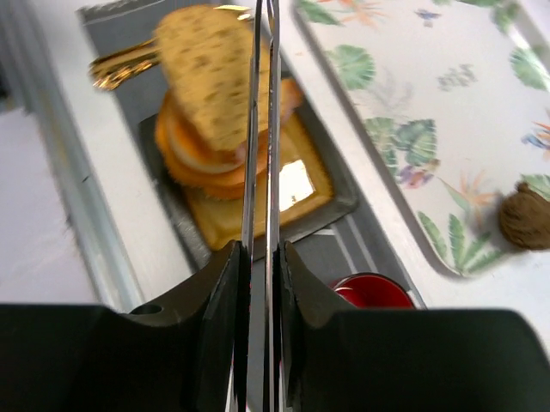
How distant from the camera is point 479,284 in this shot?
0.392 metres

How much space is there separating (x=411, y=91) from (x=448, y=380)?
0.473 meters

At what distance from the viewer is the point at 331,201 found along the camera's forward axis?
14.88 inches

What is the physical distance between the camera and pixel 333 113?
0.428 metres

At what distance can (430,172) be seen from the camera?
41.4 centimetres

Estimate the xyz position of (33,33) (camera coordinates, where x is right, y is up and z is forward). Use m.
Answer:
(-0.305, 0.224, 0.419)

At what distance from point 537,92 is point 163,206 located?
1.693 feet

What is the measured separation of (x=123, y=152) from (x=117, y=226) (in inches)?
3.48

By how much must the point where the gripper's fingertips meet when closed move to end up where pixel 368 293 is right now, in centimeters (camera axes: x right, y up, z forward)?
(9.9, -6.6, 18.6)

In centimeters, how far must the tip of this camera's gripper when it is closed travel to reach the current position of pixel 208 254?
21.9

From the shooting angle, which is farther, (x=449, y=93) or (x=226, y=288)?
(x=449, y=93)

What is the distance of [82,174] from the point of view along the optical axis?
0.385 meters

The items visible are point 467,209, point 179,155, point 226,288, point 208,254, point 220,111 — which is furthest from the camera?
point 467,209

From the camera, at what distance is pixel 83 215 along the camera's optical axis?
37.3 cm

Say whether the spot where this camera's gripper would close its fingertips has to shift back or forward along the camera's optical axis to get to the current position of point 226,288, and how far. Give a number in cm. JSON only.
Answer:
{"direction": "back", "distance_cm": 5.7}

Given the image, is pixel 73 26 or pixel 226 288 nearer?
pixel 226 288

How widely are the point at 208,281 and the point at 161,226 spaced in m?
0.301

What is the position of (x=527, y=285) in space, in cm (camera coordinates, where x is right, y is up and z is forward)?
(30.1, -8.9, 39.7)

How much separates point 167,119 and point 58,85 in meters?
0.224

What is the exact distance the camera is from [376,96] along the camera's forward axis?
43.3 centimetres

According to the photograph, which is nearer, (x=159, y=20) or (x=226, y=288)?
(x=226, y=288)

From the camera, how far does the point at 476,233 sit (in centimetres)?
40.2

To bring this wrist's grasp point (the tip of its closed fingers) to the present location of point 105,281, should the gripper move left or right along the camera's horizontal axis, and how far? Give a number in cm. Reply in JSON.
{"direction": "left", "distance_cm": 17.5}

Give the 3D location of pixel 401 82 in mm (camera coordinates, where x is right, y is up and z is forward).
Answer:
(167, 169, 441)

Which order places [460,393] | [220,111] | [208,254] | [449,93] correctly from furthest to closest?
1. [449,93]
2. [208,254]
3. [220,111]
4. [460,393]

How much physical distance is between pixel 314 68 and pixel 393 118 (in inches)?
4.81

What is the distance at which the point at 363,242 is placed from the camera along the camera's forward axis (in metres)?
0.384
